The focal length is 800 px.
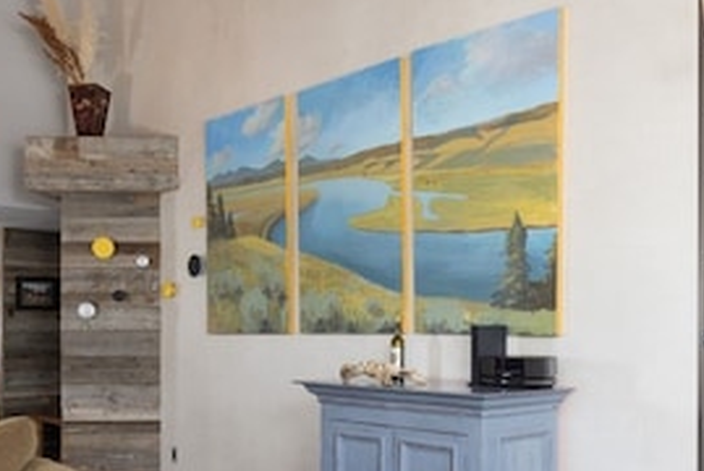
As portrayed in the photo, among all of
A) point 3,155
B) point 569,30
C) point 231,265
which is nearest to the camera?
point 569,30

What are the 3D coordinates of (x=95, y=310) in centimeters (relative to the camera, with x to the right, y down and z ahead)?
(-193, 58, 594)

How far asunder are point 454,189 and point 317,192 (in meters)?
1.06

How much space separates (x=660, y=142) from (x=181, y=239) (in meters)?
3.62

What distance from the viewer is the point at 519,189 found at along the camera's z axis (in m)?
3.75

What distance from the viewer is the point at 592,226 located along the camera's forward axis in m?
3.47

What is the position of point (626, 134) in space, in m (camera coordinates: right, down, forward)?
(1.15, -0.41, 3.41)

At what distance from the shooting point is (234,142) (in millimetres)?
5450

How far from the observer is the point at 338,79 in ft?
15.6

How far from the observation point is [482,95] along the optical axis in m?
3.96

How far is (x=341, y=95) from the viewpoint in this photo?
4721mm

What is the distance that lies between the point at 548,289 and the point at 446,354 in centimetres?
69

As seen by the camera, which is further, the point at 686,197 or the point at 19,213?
the point at 19,213

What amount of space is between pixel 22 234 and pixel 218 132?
294cm

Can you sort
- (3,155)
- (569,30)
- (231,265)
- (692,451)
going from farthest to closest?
(3,155)
(231,265)
(569,30)
(692,451)

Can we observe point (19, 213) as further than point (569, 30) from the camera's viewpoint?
Yes

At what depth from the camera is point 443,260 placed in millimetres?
4056

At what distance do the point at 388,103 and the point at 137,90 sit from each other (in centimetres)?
277

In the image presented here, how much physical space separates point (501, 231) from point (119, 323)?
334 cm

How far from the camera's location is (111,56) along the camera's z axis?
6.69 metres

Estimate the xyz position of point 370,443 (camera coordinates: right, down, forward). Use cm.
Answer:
(8, 94, 350)

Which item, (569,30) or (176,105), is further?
(176,105)

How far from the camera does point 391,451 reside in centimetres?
340
